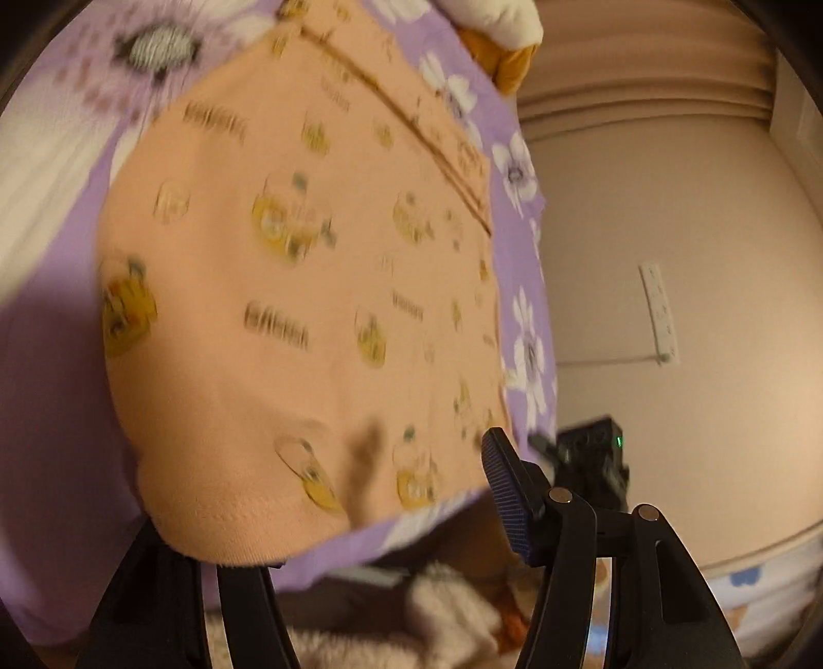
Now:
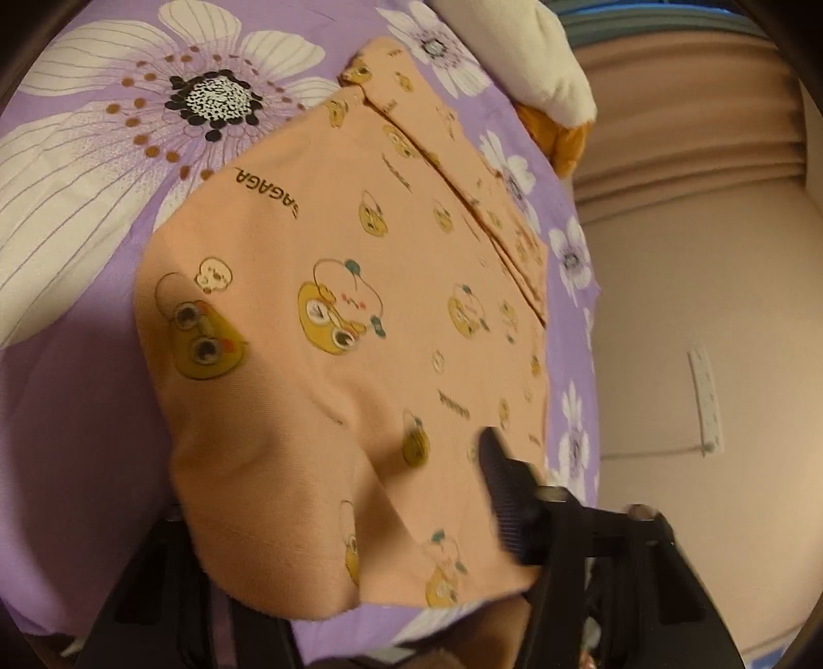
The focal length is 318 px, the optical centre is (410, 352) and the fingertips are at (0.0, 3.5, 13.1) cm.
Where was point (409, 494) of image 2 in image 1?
[372, 393]
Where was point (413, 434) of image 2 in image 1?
[369, 334]
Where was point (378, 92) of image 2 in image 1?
[315, 22]
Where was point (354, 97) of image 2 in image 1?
[291, 29]
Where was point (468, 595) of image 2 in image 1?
[445, 490]
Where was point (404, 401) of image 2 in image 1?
[358, 303]
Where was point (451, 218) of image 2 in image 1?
[391, 135]
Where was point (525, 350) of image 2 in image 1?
[472, 254]
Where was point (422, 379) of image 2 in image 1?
[374, 283]
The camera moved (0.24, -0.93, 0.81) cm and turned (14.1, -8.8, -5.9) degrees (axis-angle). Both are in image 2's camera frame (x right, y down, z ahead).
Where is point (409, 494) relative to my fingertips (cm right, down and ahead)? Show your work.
In image 1: (372, 393)
Lens distortion: too large to triangulate
Depth by eye: about 12.6 cm
Right of the camera: about 0.0 cm
Down from the camera: about 6.0 cm
From the fingertips = (right, down, depth) - fingertips = (0.0, 6.0, 12.6) - (0.0, 3.5, 13.1) = (0.0, 2.5, -0.5) cm
Between the fingers? no
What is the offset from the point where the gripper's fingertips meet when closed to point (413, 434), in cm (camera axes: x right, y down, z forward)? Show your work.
In image 1: (369, 334)
Lens distortion: too large to triangulate
Depth by eye: about 13.6 cm
Right of the camera = (x - centre x) * depth / focal length = (413 - 410) * 13.6 / 318 = 0.1 cm
Down from the camera = (y - centre y) * depth / focal length = (434 - 352) * 13.6 / 318 = 3.5 cm
From the fingertips = (right, down, depth) - fingertips = (0.1, 3.5, 13.6) - (0.0, 3.5, 13.1) = (0.1, 0.0, 0.5) cm
Between the fingers? maybe
